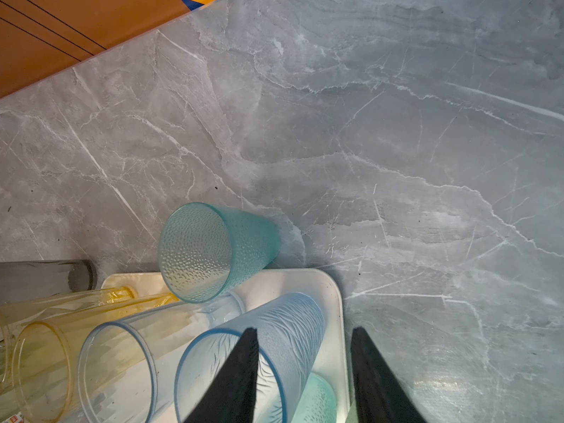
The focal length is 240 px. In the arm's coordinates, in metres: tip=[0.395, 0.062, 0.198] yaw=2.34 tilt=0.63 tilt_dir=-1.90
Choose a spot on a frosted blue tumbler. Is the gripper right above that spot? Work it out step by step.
Frosted blue tumbler: pixel (219, 243)
Spot straight below the gripper: (357, 265)
Error right in the picture: about -0.099 m
Error up in the picture: about 0.030 m
Picture right, in the arm's axes = (cos(yaw), sin(yaw)) = (cos(2.34), sin(2.34)) = (-0.696, 0.718)
Picture up, in the arm's axes = (-sin(yaw), cos(yaw)) = (-0.718, -0.696)
Move = error right * picture right + error up * picture up = -0.099 * (-0.696, 0.718) + 0.030 * (-0.718, -0.696) = (0.047, -0.092) m
Goal = tip + move = (0.395, 0.062) + (0.047, -0.092) = (0.442, -0.030) m
Distance to move = sqrt(0.047^2 + (-0.092)^2) = 0.103 m
Lined up (within 0.02 m)? 0.103 >= 0.02, so no
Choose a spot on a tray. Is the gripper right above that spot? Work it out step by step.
Tray: pixel (275, 282)
Spot straight below the gripper: (357, 265)
Error right in the picture: about -0.100 m
Error up in the picture: about -0.023 m
Picture right, in the arm's axes = (cos(yaw), sin(yaw)) = (cos(2.34), sin(2.34)) = (-0.696, 0.718)
Picture up, in the arm's axes = (-sin(yaw), cos(yaw)) = (-0.718, -0.696)
Move = error right * picture right + error up * picture up = -0.100 * (-0.696, 0.718) + (-0.023) * (-0.718, -0.696) = (0.086, -0.056) m
Goal = tip + move = (0.395, 0.062) + (0.086, -0.056) = (0.481, 0.006) m
Distance to move = sqrt(0.086^2 + (-0.056)^2) = 0.103 m
Lined up (within 0.02 m)? 0.103 >= 0.02, so no
